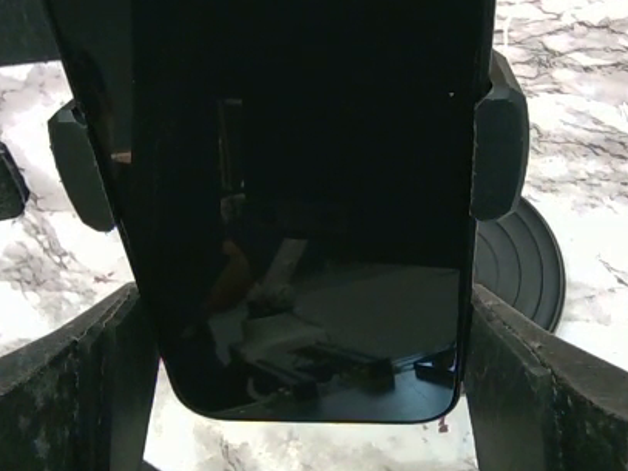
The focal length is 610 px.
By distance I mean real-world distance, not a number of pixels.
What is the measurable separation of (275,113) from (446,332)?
0.204 ft

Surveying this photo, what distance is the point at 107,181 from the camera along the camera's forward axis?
0.11 meters

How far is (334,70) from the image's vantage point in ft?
0.32

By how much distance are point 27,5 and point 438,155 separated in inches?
3.95

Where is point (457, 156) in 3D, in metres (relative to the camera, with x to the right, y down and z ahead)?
(0.025, -0.014, 0.105)

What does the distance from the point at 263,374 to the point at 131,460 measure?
34 millimetres

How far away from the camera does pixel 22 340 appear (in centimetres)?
38.7

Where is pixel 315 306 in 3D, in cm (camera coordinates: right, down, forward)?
(0.0, 1.5, 13.0)

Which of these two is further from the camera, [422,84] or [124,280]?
[124,280]

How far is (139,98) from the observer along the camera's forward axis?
104 millimetres

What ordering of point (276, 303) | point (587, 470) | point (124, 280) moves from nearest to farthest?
point (587, 470) < point (276, 303) < point (124, 280)

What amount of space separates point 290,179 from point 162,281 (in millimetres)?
39

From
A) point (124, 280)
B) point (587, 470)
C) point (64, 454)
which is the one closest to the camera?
point (587, 470)

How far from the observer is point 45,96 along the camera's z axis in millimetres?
437

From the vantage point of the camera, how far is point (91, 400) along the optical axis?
10.5 centimetres

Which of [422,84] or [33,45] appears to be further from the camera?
[33,45]

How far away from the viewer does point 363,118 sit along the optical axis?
0.335 feet

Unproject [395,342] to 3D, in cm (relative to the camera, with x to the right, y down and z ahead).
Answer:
(1.8, 2.4, 13.5)

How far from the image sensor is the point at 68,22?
0.10m

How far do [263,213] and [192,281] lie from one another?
0.02 meters

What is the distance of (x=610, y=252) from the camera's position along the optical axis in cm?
28.9

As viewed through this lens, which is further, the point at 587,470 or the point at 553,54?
the point at 553,54

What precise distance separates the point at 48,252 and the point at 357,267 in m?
0.33
